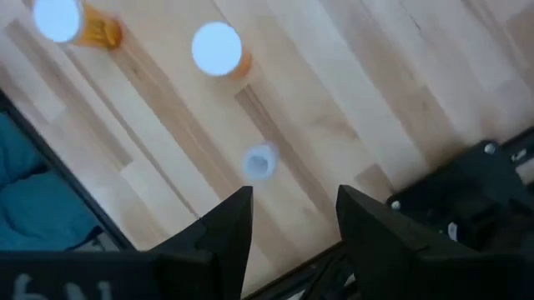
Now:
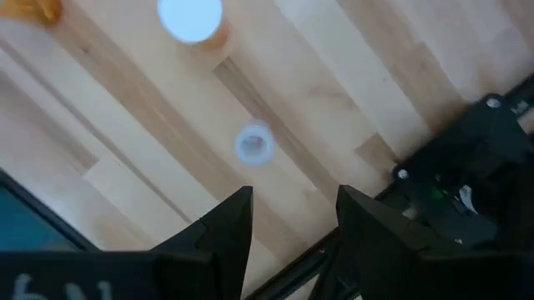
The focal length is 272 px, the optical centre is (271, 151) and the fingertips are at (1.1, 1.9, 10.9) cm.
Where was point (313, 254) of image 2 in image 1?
[306, 268]
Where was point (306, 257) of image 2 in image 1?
[300, 270]
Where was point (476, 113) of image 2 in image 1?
[476, 155]
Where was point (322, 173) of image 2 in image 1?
[322, 195]
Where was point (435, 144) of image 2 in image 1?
[434, 179]
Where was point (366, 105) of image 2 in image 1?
[368, 137]
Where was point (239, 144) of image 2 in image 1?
[247, 161]
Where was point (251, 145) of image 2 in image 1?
[257, 162]
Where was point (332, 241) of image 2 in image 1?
[327, 255]
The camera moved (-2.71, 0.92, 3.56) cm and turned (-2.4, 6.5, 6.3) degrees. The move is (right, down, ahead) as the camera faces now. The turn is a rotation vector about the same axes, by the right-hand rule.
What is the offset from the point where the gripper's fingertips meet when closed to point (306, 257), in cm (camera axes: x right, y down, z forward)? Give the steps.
In image 1: (300, 270)
Lens distortion: small
With the camera's turn undone = (300, 270) rotated by (2.4, -6.5, -6.3) degrees = (281, 254)
Disparity in x = 281 - 306 = -25 px
Pixels from centre = 281 - 271 = 10 px
Depth = (focal length · move right - pixels from centre · move ahead) / disparity = (272 · (-2.71) - 10 · 3.56) / (-25) = (-737.12 - 35.6) / (-25) = -772.72 / (-25) = 30.9 cm
Right of the camera = (x - centre x) · depth / focal length = (306 - 271) · 30.9 / 272 = 4.0 cm
Down from the camera = (y - centre y) · depth / focal length = (257 - 151) · 30.9 / 272 = 12.0 cm
Offset = (right, down, depth) - fingertips = (4.0, 12.0, 30.9) - (1.1, 1.9, 10.9) = (2.9, 10.1, 20.0) cm
If I closed now, would that point be between the fingertips? no
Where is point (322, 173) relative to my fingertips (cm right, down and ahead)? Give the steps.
In image 1: (322, 195)
Lens distortion: small
With the camera's turn undone = (322, 195) rotated by (2.4, -6.5, -6.3) degrees = (294, 179)
Disparity in x = 294 - 322 = -28 px
Pixels from centre = 294 - 271 = 23 px
Depth = (focal length · move right - pixels from centre · move ahead) / disparity = (272 · (-2.71) - 23 · 3.56) / (-28) = (-737.12 - 81.88) / (-28) = -819 / (-28) = 29.2 cm
Right of the camera = (x - centre x) · depth / focal length = (322 - 271) · 29.2 / 272 = 5.5 cm
Down from the camera = (y - centre y) · depth / focal length = (173 - 151) · 29.2 / 272 = 2.4 cm
Offset = (right, down, depth) - fingertips = (5.5, 2.4, 29.2) - (1.1, 1.9, 10.9) = (4.4, 0.5, 18.3) cm
If I closed now, would that point be between the fingertips? no
